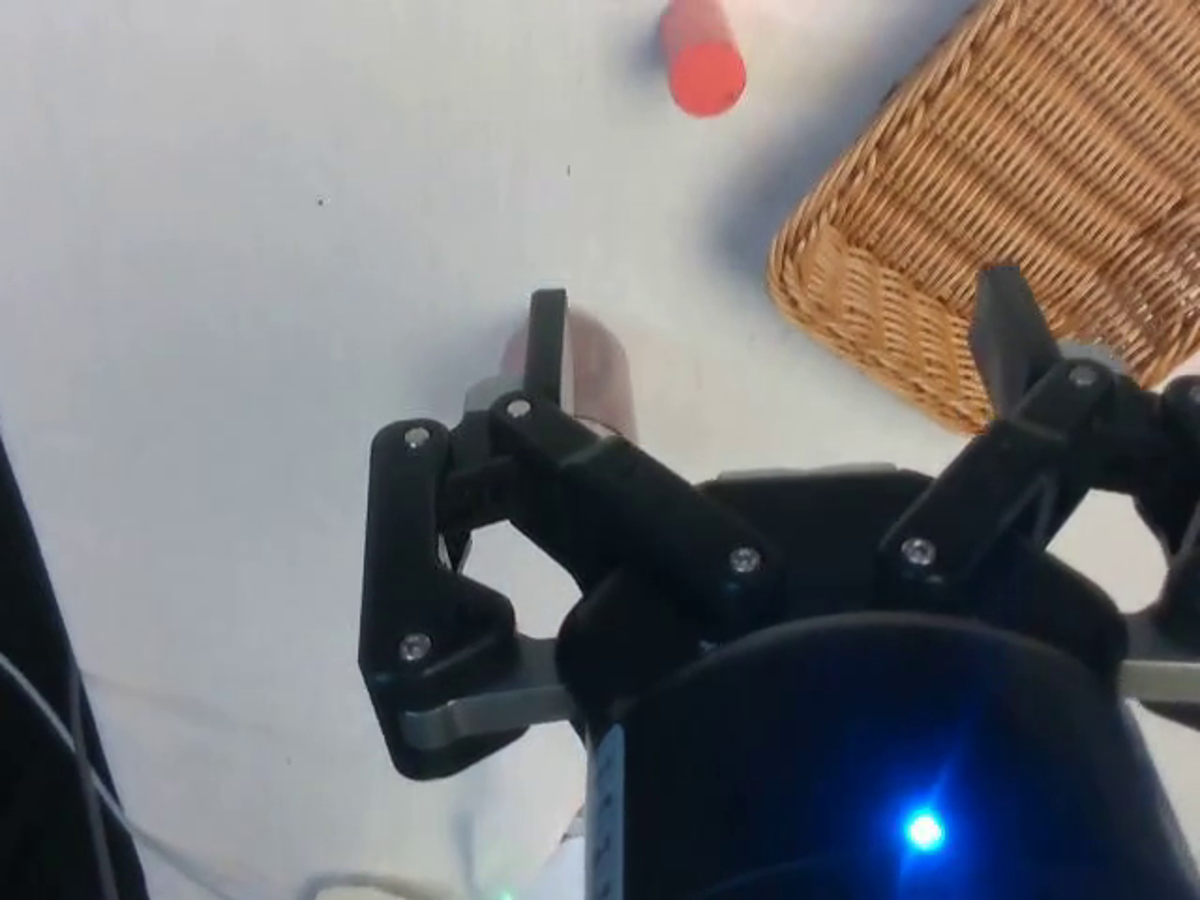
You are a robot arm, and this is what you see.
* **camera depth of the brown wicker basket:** 493mm
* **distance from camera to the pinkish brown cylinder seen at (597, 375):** 522mm
